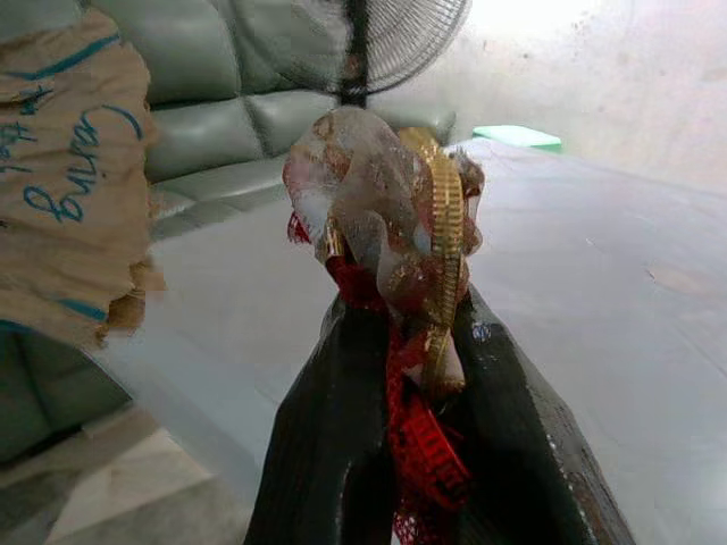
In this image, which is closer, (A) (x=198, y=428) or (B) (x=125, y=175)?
(B) (x=125, y=175)

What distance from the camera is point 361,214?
7.4cm

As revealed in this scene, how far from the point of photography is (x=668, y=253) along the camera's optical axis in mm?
474

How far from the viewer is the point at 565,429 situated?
0.060 metres

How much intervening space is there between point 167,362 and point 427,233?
25.4cm

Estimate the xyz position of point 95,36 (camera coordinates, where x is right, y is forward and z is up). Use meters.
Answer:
(-0.086, 0.150, 0.076)

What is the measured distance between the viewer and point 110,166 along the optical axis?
0.146 metres

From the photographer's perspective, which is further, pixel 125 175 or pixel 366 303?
pixel 125 175

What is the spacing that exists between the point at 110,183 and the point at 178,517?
966 mm

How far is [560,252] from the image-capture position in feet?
1.486

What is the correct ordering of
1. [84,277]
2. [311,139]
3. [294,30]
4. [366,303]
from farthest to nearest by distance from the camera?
[294,30], [84,277], [311,139], [366,303]

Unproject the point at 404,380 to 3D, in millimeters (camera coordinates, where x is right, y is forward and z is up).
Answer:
(6, 62, -15)

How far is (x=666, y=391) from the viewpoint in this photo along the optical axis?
0.928 feet

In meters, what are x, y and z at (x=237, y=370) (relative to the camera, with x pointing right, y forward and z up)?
(-0.072, 0.272, -0.060)

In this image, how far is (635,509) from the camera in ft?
0.684

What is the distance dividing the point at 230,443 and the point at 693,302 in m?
0.385

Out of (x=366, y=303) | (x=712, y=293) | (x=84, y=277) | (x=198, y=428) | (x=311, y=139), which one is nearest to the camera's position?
(x=366, y=303)

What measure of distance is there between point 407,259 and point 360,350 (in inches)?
0.56

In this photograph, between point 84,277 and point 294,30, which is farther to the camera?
point 294,30

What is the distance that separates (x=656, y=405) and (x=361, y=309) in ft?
0.905

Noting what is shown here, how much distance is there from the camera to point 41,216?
5.57 inches

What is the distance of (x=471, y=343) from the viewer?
6.5cm

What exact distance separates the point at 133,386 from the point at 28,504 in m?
0.924
